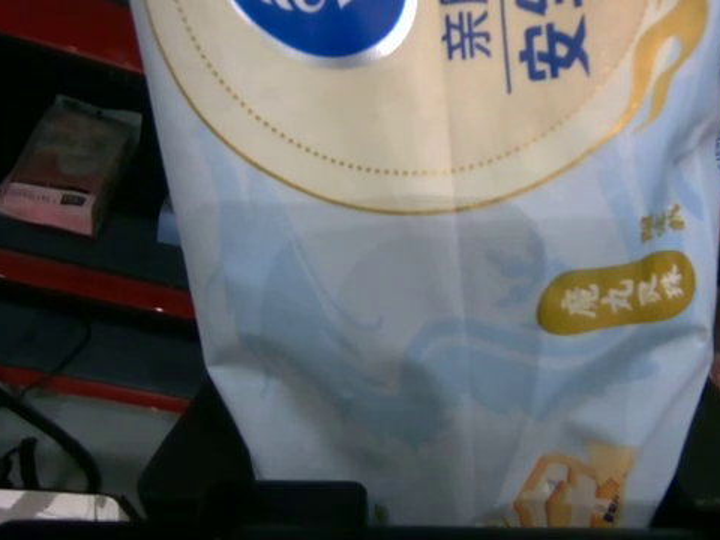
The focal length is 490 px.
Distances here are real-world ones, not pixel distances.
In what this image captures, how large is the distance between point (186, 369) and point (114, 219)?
1.315 ft

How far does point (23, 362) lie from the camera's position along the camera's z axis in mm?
978

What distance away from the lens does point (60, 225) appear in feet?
2.25

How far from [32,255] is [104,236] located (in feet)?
0.28

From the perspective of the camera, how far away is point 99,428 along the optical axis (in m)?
1.03

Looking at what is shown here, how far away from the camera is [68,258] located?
2.236 ft

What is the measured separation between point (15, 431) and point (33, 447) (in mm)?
56

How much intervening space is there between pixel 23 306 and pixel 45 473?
1.056 ft

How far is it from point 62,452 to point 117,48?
0.93 m

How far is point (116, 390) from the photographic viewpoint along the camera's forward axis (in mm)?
990

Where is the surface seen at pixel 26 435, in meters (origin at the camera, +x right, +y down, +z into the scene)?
(-0.645, 0.323, 1.011)

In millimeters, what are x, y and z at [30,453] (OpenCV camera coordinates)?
(-621, 349, 987)

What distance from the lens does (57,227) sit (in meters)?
0.69

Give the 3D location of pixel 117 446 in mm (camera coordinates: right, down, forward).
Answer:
(-479, 351, 1020)

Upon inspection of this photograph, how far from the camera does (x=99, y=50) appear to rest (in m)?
0.35

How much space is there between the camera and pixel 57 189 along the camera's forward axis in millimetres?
688

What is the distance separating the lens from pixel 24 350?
985 mm
